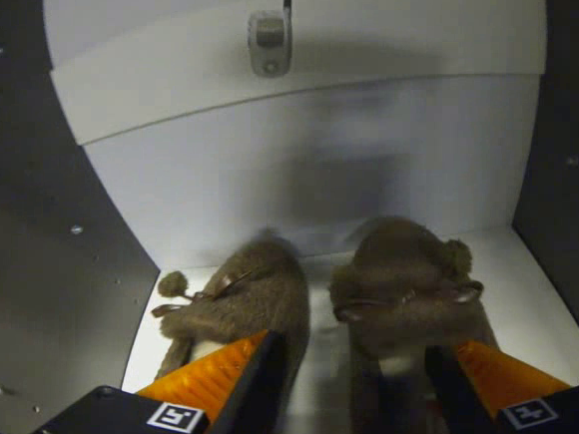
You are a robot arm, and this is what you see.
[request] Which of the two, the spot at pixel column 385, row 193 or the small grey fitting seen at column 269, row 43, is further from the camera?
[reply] the spot at pixel column 385, row 193
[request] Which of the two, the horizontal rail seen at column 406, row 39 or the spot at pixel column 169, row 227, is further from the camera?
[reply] the spot at pixel column 169, row 227
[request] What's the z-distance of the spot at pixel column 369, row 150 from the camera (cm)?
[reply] about 19.9 centimeters
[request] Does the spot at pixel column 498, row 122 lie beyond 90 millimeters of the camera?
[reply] yes
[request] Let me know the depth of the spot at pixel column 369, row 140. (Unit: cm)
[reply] about 19.4 centimeters
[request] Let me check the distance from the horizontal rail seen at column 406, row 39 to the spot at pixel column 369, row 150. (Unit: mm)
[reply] about 83 millimeters
